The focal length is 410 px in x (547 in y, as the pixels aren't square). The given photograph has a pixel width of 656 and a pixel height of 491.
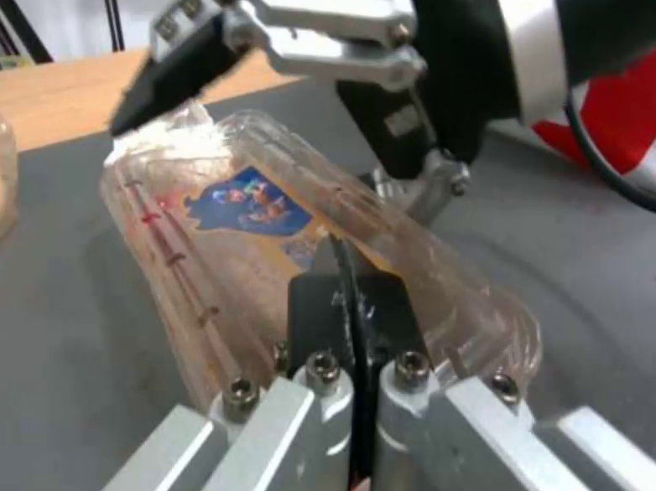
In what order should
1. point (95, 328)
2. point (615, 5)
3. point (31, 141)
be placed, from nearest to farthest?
point (615, 5) → point (95, 328) → point (31, 141)

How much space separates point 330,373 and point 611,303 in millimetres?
179

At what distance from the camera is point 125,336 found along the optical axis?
17.9 cm

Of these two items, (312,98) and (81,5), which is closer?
(312,98)

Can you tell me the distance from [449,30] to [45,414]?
173mm

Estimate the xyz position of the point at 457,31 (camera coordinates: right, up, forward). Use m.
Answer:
(0.036, 0.044, 0.117)

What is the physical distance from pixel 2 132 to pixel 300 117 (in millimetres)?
228

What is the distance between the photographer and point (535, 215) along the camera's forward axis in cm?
26.7

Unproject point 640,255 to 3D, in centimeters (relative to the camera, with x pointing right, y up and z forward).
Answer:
(17.5, -0.4, 23.9)

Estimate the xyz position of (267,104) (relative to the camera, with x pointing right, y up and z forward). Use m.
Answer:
(-0.060, 0.104, 0.402)

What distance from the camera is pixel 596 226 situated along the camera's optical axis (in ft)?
0.853

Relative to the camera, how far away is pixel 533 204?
27.7 centimetres

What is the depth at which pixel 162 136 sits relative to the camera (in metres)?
0.265

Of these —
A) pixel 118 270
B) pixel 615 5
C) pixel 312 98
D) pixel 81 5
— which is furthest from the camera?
pixel 81 5

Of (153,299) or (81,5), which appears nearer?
(153,299)

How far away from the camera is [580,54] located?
113 millimetres

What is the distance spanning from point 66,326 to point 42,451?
0.055 meters

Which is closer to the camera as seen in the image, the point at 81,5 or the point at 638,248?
the point at 638,248

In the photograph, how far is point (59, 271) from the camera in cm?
20.7

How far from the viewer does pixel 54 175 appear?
11.08 inches

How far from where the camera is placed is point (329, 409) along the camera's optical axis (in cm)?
9.0

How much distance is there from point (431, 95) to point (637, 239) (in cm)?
19.5

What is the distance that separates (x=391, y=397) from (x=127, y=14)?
2976 mm
